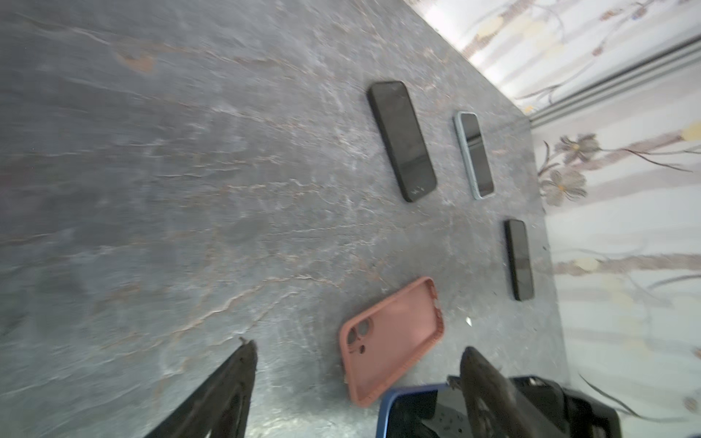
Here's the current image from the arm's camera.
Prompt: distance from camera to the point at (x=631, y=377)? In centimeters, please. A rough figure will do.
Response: 57 cm.

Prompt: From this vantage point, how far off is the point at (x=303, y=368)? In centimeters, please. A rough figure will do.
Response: About 21 cm.

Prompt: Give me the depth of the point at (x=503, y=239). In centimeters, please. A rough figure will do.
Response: Depth: 48 cm.

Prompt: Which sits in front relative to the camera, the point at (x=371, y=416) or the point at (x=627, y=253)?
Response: The point at (x=371, y=416) is the nearer one.

